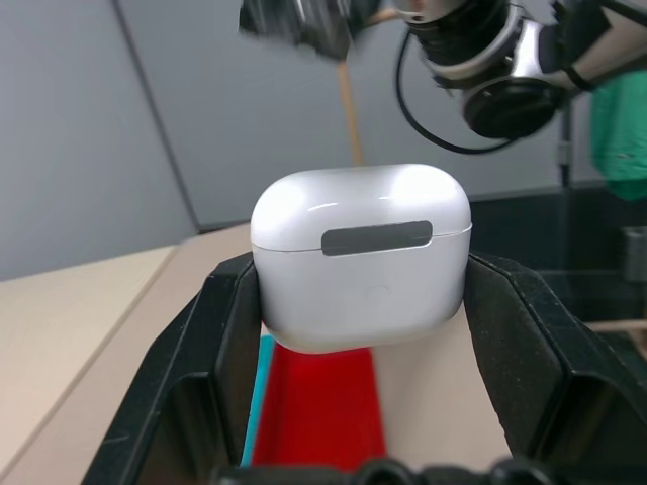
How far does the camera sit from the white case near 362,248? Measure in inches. Estimated at 3.4 in.
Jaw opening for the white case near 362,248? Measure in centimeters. I'd say 4.7 cm.
